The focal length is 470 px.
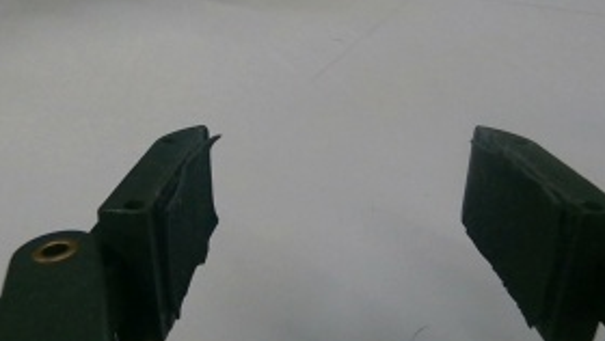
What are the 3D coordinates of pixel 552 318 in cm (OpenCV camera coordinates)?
(4.2, 2.5, 7.9)

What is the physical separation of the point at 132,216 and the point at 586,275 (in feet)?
0.233

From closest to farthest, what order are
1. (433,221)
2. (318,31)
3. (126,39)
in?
(433,221) → (318,31) → (126,39)

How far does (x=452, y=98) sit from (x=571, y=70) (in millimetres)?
64

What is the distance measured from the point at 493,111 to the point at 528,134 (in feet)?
0.069

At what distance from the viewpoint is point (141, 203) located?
0.242 ft

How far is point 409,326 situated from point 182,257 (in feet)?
0.282

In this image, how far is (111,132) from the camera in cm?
23.4

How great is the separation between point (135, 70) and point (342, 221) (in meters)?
0.173

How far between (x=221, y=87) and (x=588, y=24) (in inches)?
8.22

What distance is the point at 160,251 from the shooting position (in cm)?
7.6

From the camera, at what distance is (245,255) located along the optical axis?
0.555ft

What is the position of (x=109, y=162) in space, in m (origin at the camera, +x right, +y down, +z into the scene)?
(-0.090, -0.004, 0.217)

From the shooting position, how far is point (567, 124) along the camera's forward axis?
20.2 centimetres

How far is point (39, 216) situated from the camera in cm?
19.5

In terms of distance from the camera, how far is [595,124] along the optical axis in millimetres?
199

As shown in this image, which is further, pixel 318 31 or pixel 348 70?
pixel 318 31

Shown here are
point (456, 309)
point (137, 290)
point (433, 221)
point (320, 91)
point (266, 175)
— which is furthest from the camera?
point (320, 91)

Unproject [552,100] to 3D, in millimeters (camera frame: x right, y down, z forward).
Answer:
(115, -32, 214)

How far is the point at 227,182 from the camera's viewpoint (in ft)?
0.650

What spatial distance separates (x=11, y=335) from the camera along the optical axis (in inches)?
2.17

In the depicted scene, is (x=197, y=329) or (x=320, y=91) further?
(x=320, y=91)

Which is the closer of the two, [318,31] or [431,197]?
[431,197]
